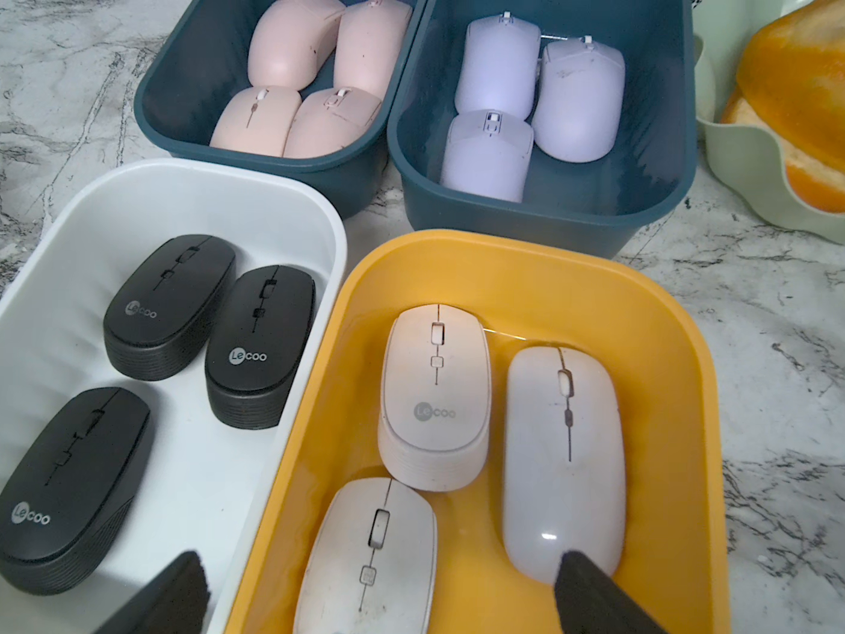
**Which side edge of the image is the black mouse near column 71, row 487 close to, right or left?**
left

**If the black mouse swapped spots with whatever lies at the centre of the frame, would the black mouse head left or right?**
right

